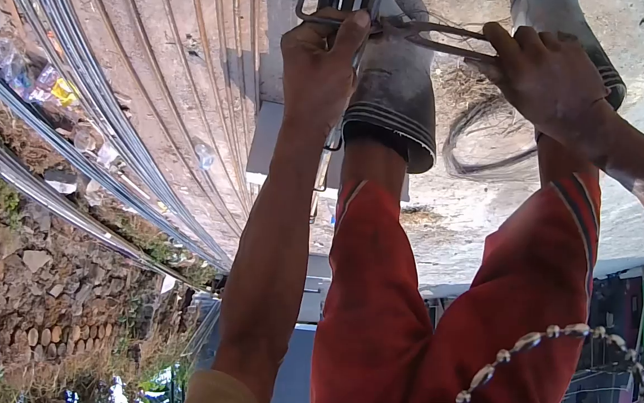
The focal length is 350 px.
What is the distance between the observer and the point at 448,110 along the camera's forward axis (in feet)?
2.946

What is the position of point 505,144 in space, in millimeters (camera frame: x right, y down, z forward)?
(579, -173, 968)

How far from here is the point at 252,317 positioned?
11.23 inches

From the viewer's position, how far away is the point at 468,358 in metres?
0.345

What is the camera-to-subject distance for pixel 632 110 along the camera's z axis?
63.8cm

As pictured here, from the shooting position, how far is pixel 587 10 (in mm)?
420

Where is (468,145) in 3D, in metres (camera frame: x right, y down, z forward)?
(0.461, -0.170, 1.006)

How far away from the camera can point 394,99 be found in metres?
0.453

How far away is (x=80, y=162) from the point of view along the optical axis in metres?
1.356

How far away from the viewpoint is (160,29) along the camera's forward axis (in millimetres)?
618

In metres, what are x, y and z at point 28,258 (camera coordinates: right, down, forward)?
(-2.014, 0.446, 1.683)

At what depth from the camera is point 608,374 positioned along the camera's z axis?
4.829m
